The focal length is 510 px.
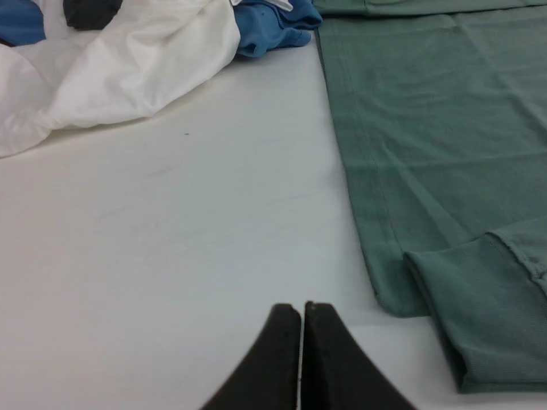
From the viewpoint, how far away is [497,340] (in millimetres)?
240

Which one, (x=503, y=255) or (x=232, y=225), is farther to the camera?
(x=232, y=225)

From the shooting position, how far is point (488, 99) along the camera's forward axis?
1.321ft

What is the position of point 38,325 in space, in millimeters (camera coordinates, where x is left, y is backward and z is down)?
(125, -279, 64)

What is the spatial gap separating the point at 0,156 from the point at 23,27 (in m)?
0.21

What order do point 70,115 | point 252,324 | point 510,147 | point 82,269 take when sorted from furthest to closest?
point 70,115
point 510,147
point 82,269
point 252,324

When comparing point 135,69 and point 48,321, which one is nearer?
point 48,321

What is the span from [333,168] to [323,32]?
0.739 feet

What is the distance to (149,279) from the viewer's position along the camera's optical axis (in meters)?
0.29

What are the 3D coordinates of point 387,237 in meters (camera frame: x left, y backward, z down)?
(-0.067, -0.301, 0.019)

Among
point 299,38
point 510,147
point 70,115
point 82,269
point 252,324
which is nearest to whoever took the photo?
point 252,324

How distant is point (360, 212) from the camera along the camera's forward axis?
0.32 meters

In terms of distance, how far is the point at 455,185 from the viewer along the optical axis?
12.98 inches

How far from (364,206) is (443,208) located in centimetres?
4.8

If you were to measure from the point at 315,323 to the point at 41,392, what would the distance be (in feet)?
0.65

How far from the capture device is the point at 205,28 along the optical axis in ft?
1.52

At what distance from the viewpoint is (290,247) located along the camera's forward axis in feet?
0.99

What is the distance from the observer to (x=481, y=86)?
16.45 inches

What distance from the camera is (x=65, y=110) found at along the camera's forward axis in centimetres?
39.6

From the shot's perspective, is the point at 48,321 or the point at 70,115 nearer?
the point at 48,321

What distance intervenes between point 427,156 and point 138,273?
20.7cm

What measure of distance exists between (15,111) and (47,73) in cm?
6.2

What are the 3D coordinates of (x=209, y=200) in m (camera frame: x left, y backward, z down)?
(0.042, -0.343, -0.003)
